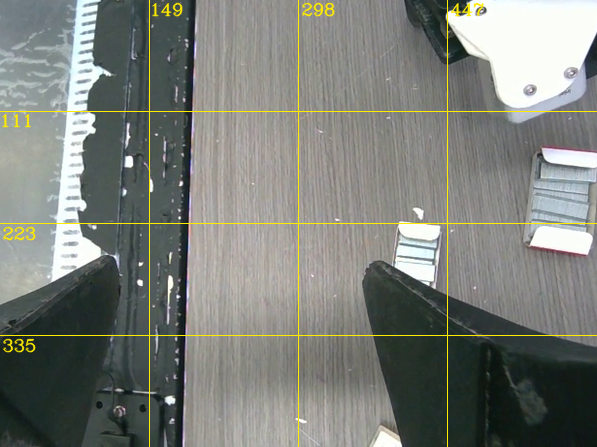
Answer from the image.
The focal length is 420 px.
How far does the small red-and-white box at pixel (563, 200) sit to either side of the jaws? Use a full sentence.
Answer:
Taken left-right from the claw, the small red-and-white box at pixel (563, 200) is located 22.8 cm right.
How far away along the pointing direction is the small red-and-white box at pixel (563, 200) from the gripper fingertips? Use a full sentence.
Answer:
Along the tool axis, the small red-and-white box at pixel (563, 200) sits beyond the tool tip by 11.7 cm.
